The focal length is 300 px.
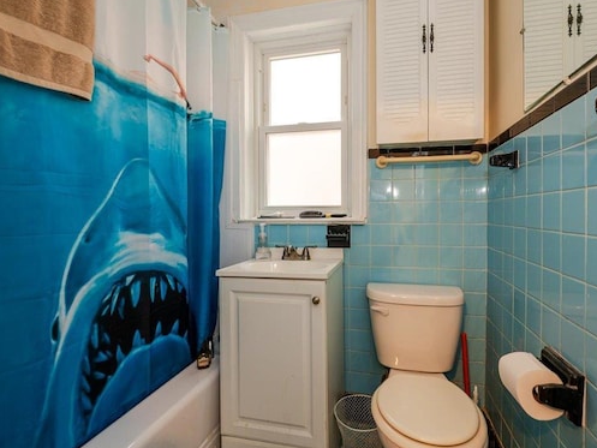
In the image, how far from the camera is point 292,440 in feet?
4.14

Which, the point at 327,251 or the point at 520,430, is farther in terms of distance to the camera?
the point at 327,251

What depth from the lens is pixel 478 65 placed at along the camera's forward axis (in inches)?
50.7

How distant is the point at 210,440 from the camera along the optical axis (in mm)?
1340

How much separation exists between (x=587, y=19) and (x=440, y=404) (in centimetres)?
122

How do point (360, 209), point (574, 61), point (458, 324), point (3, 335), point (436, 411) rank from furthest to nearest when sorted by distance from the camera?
1. point (360, 209)
2. point (458, 324)
3. point (436, 411)
4. point (3, 335)
5. point (574, 61)

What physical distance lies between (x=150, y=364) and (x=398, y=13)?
6.30ft

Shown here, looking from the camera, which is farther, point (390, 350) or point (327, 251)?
point (327, 251)

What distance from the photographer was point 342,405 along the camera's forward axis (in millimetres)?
1430

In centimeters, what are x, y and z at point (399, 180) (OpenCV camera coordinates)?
(54, -23, 151)

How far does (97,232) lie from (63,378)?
1.46 ft

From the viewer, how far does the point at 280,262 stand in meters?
1.63

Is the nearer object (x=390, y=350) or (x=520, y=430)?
(x=520, y=430)

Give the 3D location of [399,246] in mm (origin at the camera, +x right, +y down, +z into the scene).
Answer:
(536, 117, 1514)

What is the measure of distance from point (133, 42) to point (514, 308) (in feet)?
5.74

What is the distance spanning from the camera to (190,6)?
1787 millimetres

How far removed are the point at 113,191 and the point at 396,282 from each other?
1.30 meters

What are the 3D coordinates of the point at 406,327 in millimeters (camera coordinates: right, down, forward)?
(497, 466, 1320)

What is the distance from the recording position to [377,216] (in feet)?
5.07

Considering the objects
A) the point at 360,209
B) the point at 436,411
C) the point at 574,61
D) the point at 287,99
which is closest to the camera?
the point at 574,61

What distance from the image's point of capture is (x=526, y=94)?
944mm

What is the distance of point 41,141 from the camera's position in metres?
0.89

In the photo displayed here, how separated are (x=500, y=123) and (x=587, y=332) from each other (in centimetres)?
95
